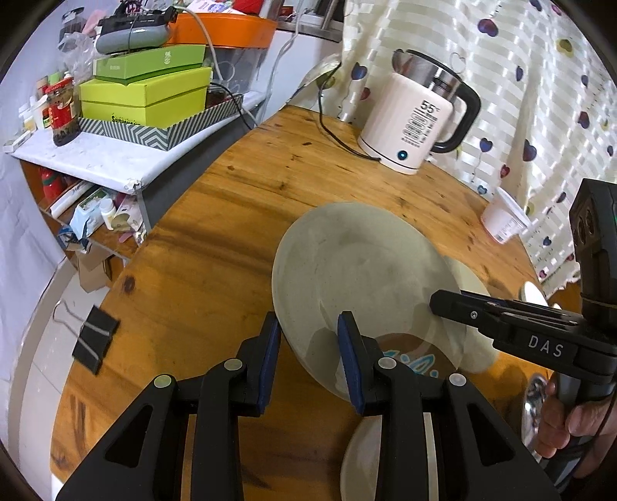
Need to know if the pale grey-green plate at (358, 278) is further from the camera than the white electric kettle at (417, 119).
No
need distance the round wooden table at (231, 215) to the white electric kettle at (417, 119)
About 0.349 meters
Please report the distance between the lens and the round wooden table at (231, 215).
About 0.230 meters
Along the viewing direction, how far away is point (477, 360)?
About 0.185 meters
